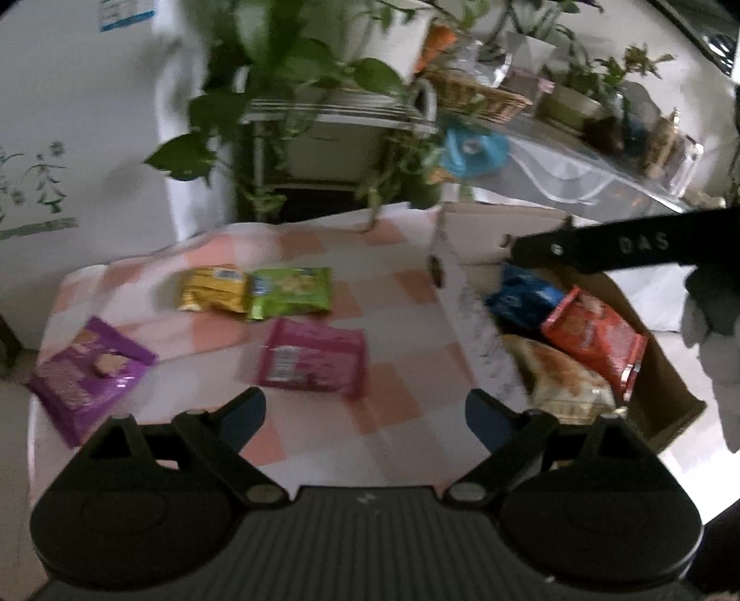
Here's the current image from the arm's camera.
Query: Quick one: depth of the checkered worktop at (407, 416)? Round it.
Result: About 0.26 meters.
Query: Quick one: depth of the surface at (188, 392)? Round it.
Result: About 0.24 meters.
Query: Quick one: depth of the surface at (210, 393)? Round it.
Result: About 0.25 meters.
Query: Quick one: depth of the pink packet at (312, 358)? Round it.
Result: About 0.27 meters.
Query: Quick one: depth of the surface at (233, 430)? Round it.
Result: About 0.11 meters.
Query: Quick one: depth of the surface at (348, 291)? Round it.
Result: About 0.35 meters.
